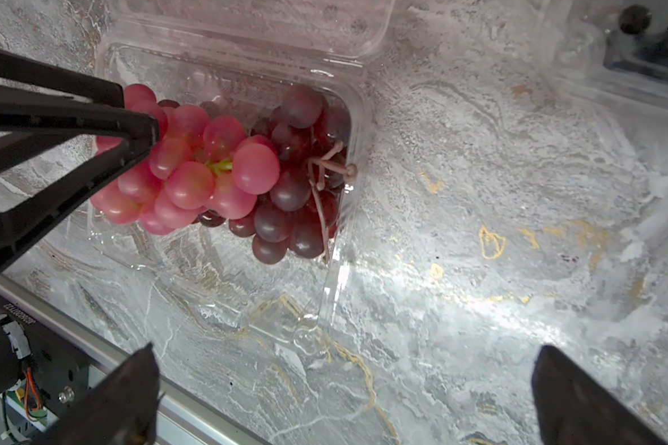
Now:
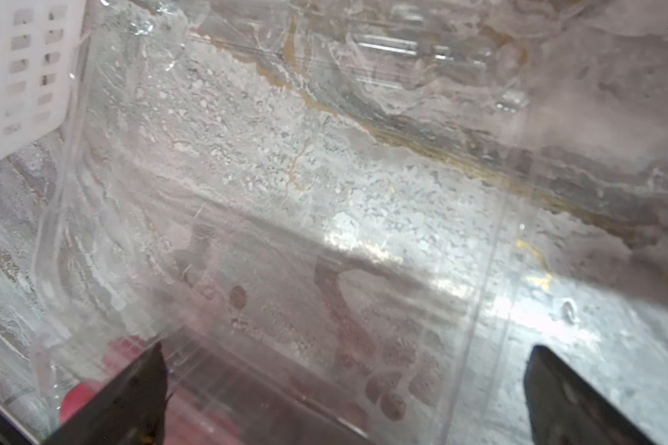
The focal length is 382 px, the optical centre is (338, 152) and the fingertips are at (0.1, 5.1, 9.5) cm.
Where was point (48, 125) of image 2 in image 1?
out of view
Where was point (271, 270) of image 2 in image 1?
[280, 17]
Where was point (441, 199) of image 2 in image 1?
out of view
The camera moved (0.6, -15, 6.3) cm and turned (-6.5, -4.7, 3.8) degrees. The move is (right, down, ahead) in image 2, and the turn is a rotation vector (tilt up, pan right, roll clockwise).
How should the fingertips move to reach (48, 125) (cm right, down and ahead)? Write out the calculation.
In image 1: out of view, so can't triangulate
Depth by eye ~ 18.9 cm
Right of the camera = (x - centre x) * depth / focal length = (48 - 338) * 18.9 / 382 = -14.3 cm
Down from the camera = (y - centre y) * depth / focal length = (125 - 152) * 18.9 / 382 = -1.3 cm
Offset = (right, down, depth) - fingertips = (-14.3, -1.3, 18.9) - (0.1, 5.1, 9.5) = (-14.4, -6.4, 9.4) cm
Would closing now pinch that exact spot? no
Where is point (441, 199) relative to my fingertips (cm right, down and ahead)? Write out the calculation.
In image 1: out of view, so can't triangulate
Depth by eye ~ 12.3 cm
Right of the camera = (x - centre x) * depth / focal length = (441 - 338) * 12.3 / 382 = 3.3 cm
Down from the camera = (y - centre y) * depth / focal length = (199 - 152) * 12.3 / 382 = 1.5 cm
Offset = (right, down, depth) - fingertips = (3.3, 1.5, 12.3) - (0.1, 5.1, 9.5) = (3.2, -3.6, 2.8) cm
Would closing now pinch that exact spot? no
